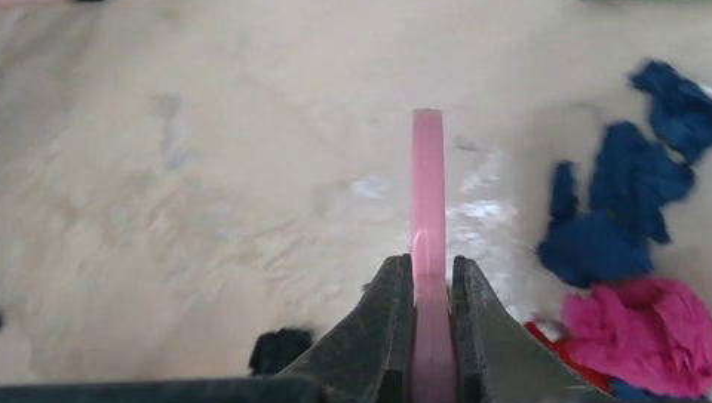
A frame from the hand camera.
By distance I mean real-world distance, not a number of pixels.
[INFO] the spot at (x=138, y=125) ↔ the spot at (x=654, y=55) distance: 14.1 in
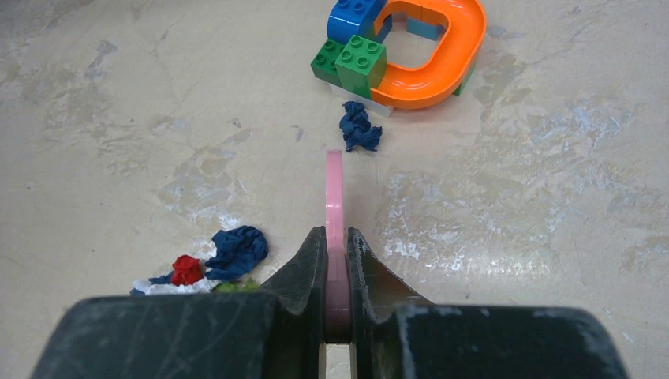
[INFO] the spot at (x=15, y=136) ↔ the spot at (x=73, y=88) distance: 3.6 in
